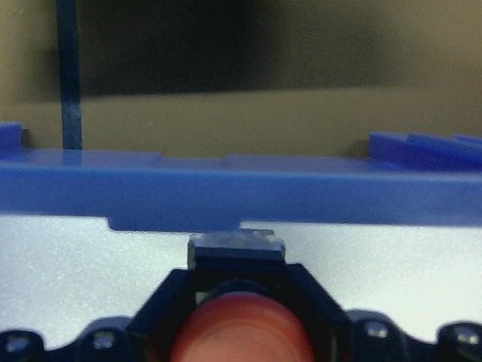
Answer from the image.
[request] the red button near (237, 327) less than 10cm from the end effector fingertips
Write 1 for yes and 0 for no.
[reply] 1
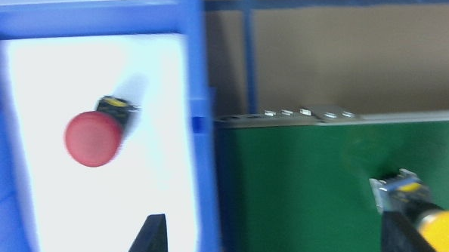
[request] the red button near (93, 132) less than 34cm from the end effector fingertips
Write 1 for yes and 0 for no.
[reply] 1
